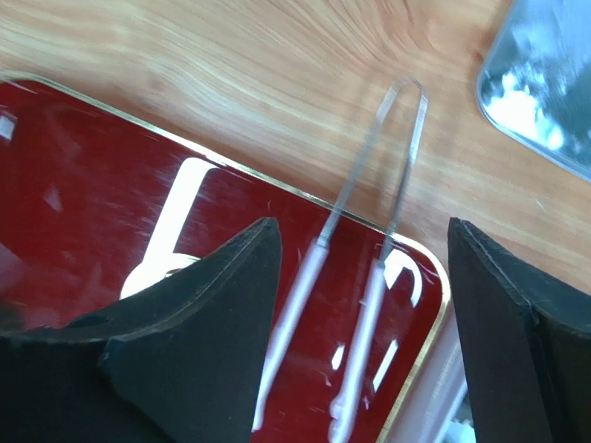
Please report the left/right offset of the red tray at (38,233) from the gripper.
left by 15.8 cm
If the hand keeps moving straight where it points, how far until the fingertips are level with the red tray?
about 4.3 cm
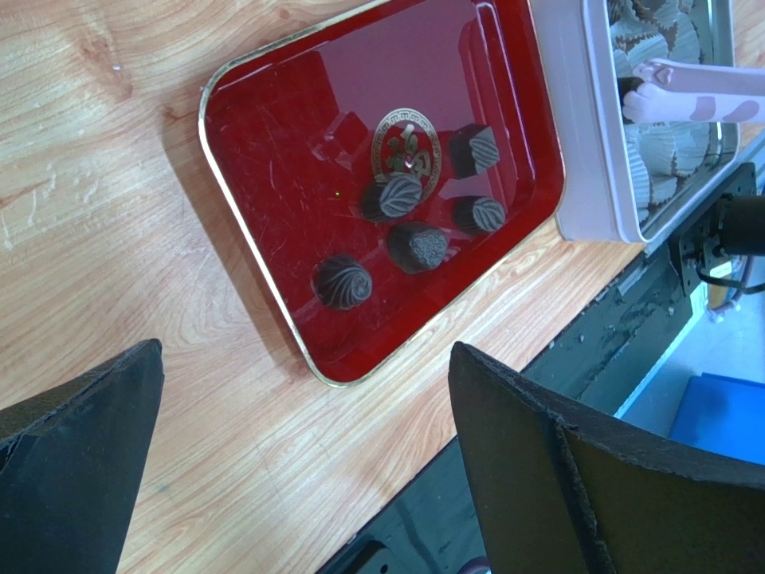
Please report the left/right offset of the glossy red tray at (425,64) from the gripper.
right by 6.7 cm
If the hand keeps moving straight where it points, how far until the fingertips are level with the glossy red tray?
about 21.2 cm
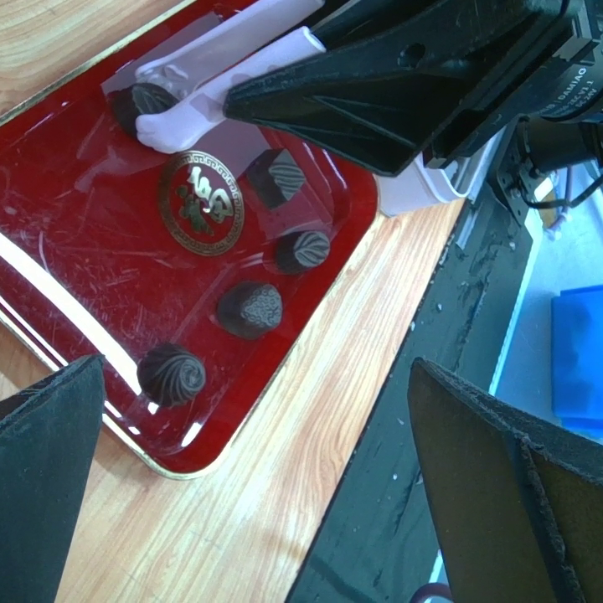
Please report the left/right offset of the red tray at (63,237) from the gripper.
left by 8.3 cm
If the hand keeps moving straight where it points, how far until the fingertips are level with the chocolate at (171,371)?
about 5.2 cm
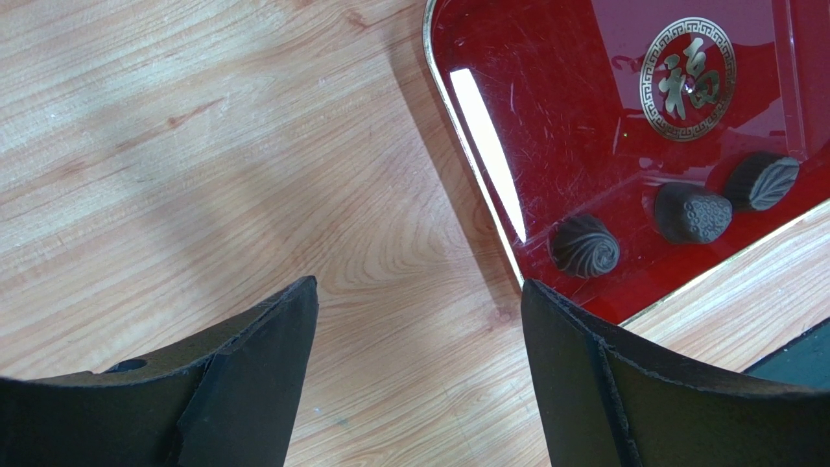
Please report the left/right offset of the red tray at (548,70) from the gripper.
right by 5.4 cm
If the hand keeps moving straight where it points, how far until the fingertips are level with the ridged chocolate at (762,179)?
about 7.2 cm
